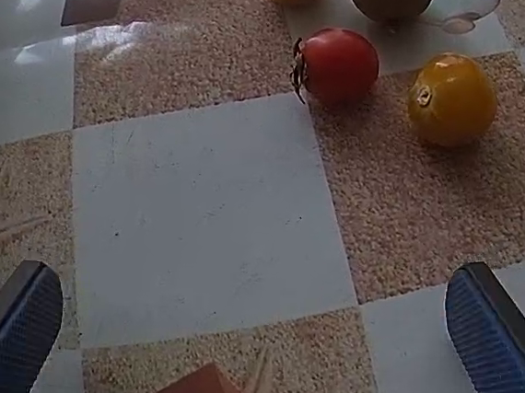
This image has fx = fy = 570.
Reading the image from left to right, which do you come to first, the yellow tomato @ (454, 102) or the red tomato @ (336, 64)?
The red tomato
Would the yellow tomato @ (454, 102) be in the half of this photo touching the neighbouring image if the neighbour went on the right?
Yes
